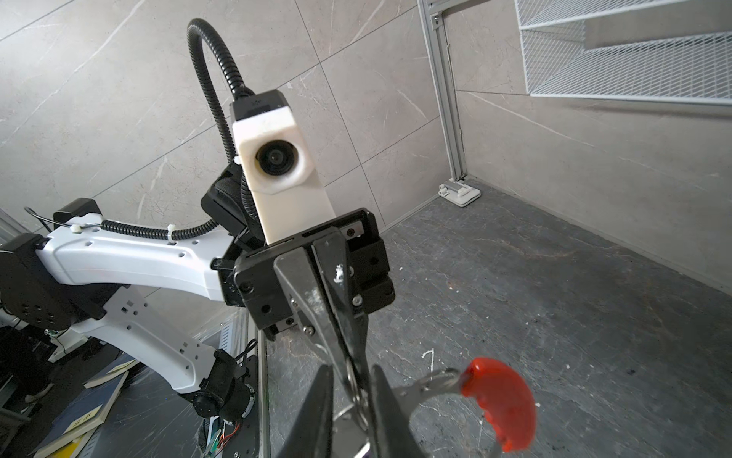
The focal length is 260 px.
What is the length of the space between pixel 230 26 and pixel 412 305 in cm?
65.4

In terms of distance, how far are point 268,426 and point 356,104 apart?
2.283 feet

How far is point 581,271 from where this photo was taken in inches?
17.53

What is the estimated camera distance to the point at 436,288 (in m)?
0.545

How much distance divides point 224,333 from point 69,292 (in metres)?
0.478

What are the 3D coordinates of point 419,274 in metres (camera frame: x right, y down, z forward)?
(0.159, 0.097, 0.590)

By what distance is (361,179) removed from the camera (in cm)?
75.2

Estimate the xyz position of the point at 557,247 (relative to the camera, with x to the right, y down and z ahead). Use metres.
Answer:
(0.404, 0.032, 0.496)

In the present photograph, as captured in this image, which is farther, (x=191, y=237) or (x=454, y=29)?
(x=454, y=29)

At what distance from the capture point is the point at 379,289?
19.6 centimetres

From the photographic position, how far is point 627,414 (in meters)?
0.309

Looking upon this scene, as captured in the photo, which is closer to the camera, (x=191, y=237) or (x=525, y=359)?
(x=191, y=237)

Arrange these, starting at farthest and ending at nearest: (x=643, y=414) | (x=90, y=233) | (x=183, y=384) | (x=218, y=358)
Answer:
1. (x=218, y=358)
2. (x=183, y=384)
3. (x=643, y=414)
4. (x=90, y=233)

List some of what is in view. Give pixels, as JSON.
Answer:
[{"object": "red bar", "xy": [500, 400]}]

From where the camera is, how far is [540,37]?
0.342 meters

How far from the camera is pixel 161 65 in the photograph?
515 mm

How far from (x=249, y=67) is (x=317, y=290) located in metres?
0.591

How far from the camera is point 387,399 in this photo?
0.238 feet
